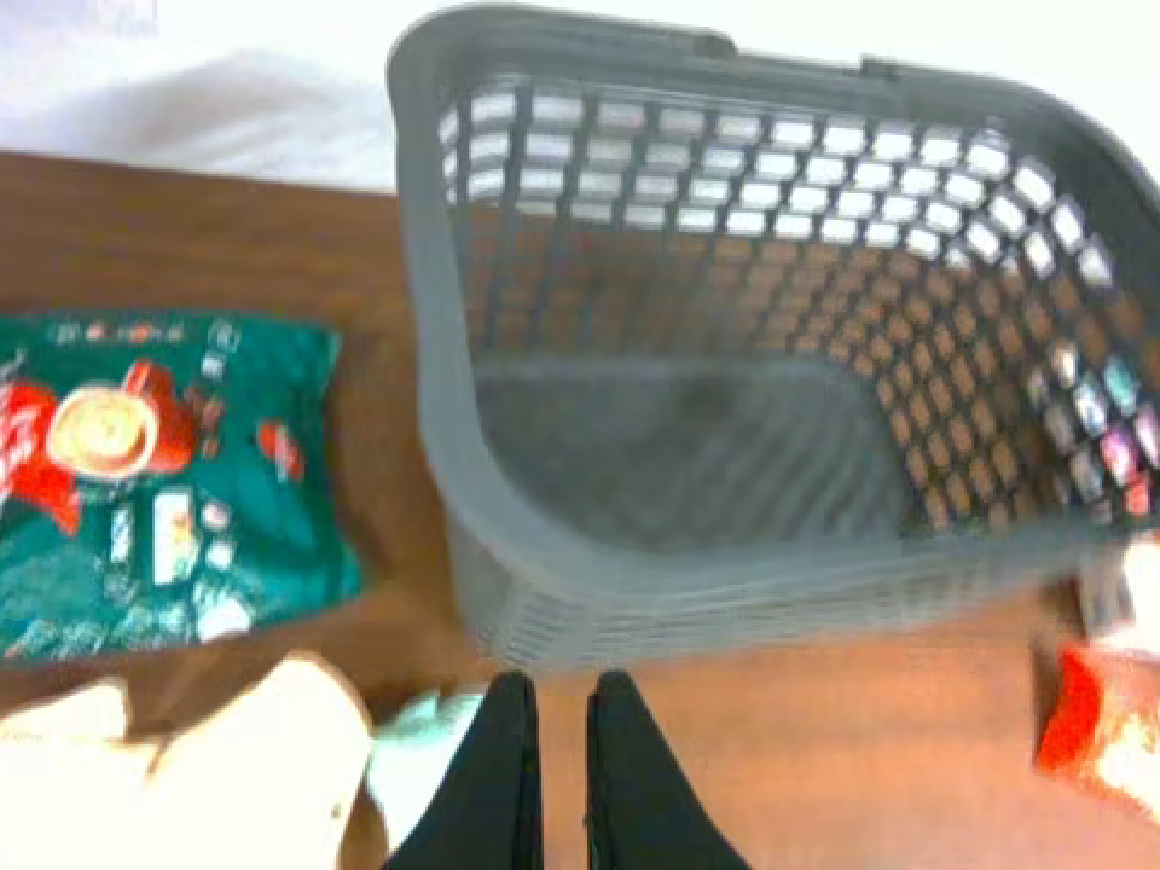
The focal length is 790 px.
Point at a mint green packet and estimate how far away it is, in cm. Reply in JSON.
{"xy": [117, 503], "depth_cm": 40.3}
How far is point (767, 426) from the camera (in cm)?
61.0
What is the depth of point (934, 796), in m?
0.519
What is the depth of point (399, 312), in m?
0.614
